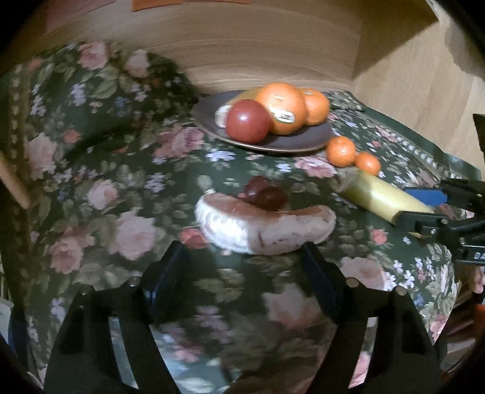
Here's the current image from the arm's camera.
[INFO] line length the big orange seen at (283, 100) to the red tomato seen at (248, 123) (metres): 0.055
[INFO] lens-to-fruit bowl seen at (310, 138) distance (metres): 0.219
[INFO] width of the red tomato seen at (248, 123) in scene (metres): 0.043
